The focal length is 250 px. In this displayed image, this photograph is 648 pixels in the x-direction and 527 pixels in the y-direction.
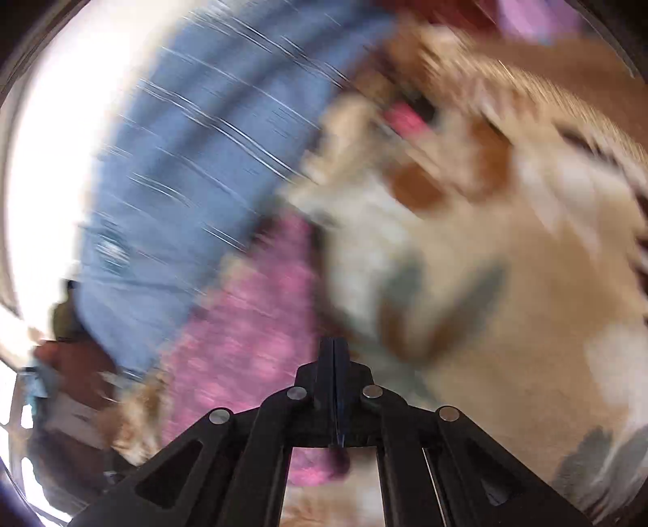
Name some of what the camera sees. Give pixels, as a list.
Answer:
- cloth [251, 324]

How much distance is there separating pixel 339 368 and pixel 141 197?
0.443 metres

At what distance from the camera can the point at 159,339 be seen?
1.659 feet

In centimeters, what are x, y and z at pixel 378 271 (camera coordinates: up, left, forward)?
(0.4, -3.8, 17.8)

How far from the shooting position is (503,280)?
109 millimetres

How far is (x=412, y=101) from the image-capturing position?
20.4 centimetres

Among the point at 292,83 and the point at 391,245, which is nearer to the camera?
the point at 391,245

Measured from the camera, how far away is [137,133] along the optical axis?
264 mm

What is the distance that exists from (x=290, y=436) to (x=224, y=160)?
1.192 ft

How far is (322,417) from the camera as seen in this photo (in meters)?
0.071

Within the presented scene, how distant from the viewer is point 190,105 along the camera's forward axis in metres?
0.259

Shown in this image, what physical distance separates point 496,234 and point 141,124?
47.1 cm

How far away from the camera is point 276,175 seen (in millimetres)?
330

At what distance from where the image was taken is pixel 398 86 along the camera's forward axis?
20.1 cm

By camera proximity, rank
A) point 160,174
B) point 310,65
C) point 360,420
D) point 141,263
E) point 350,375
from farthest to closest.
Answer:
point 141,263 > point 160,174 > point 310,65 > point 350,375 > point 360,420

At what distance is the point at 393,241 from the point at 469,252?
59 millimetres

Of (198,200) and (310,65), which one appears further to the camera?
(198,200)

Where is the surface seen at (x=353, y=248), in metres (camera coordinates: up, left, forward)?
(0.024, -0.023, 0.204)
